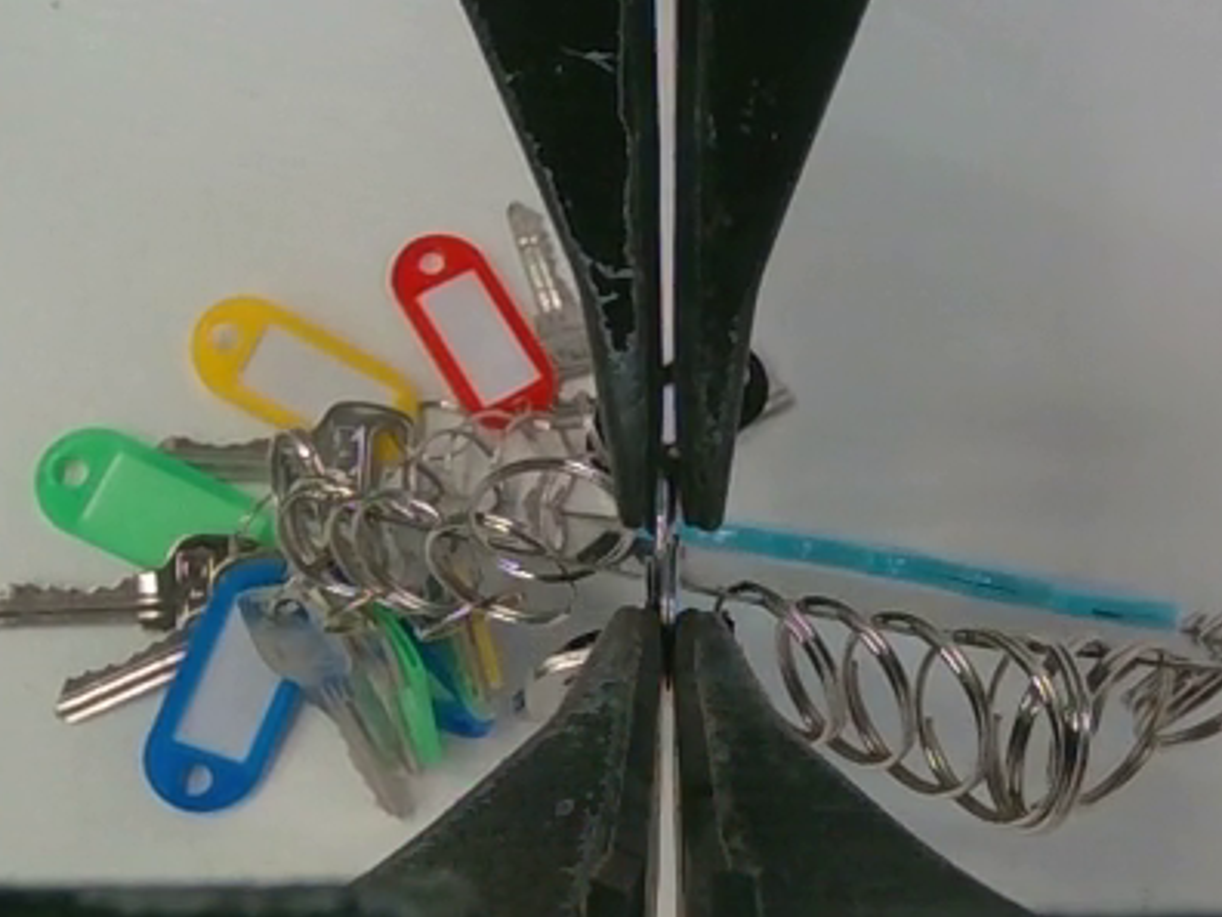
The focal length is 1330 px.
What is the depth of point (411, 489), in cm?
20.1
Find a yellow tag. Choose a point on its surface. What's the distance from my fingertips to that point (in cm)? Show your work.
Where the fingertips would meet: at (664, 639), depth ~ 14.9 cm
Yellow tag: at (282, 368), depth ~ 27.9 cm
Forward = object depth - fingertip depth = 27.9 - 14.9 = 13.0 cm
Right of the fingertips ~ -8.2 cm
Down from the fingertips ~ -4.2 cm
Distance = sqrt(forward**2 + right**2 + down**2) = sqrt(13.0**2 + (-8.2)**2 + (-4.2)**2) = 15.9 cm
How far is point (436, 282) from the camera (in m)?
0.29
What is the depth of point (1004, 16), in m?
0.37
